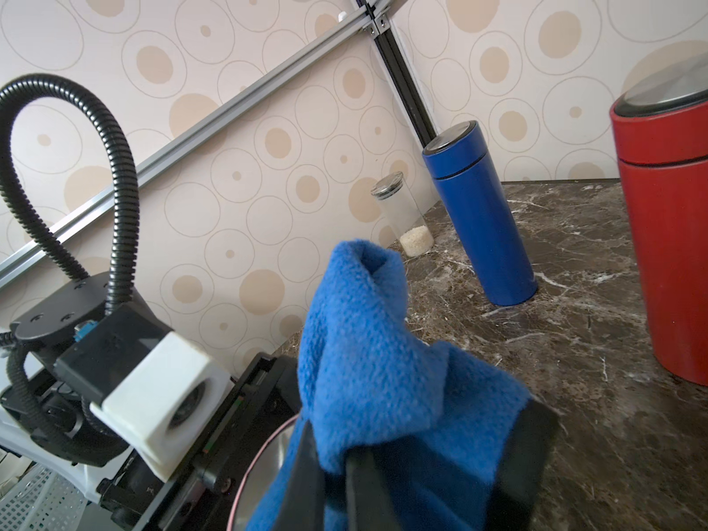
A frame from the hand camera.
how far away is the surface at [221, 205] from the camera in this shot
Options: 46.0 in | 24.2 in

24.2 in

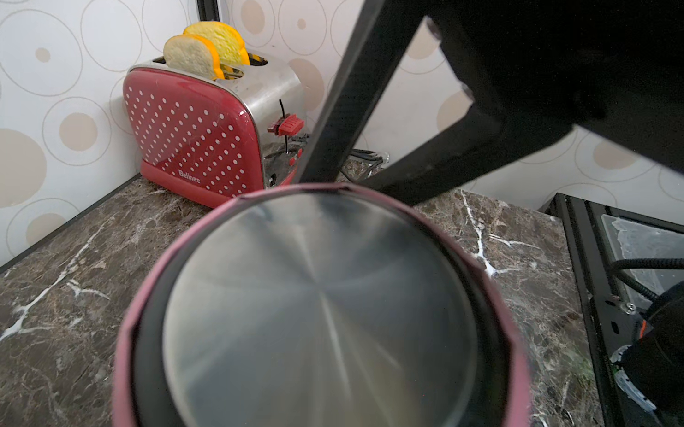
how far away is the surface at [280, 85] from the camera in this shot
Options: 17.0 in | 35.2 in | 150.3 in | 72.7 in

17.0 in

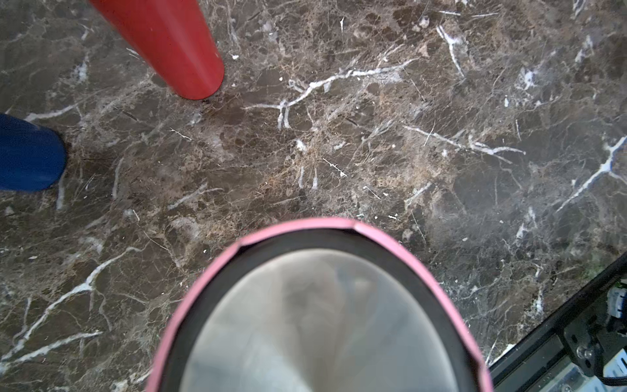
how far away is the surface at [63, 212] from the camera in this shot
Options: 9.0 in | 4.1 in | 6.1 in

9.0 in

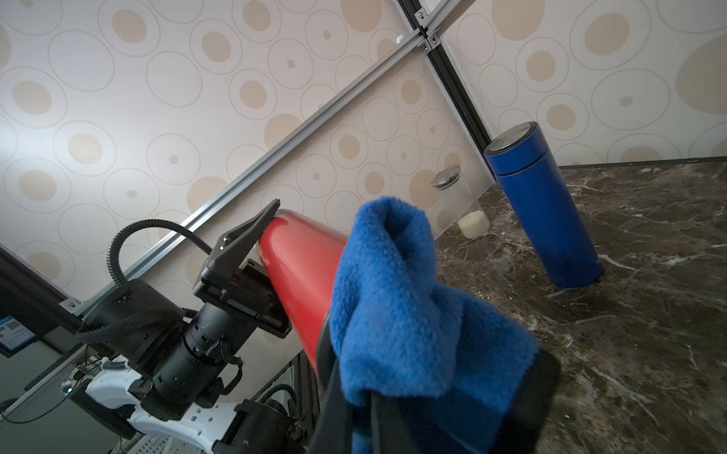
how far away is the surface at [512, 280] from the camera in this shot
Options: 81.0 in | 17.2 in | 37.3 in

17.2 in

